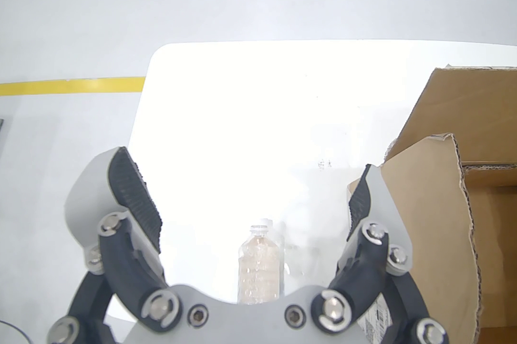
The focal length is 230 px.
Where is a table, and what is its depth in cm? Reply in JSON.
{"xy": [238, 101], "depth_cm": 48.0}
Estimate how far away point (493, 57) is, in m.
0.425
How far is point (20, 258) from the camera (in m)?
1.102
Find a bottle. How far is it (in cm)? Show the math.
Position in the image: (260, 265)
Edge pixels: (238, 261), (283, 261)
Size in pixels = 283 - 238 = 45 px
Physical size: about 7.4 cm
Depth = focal length * physical size / size in pixels = 230 * 7.4 / 45 = 37.8 cm
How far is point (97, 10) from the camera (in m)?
1.483
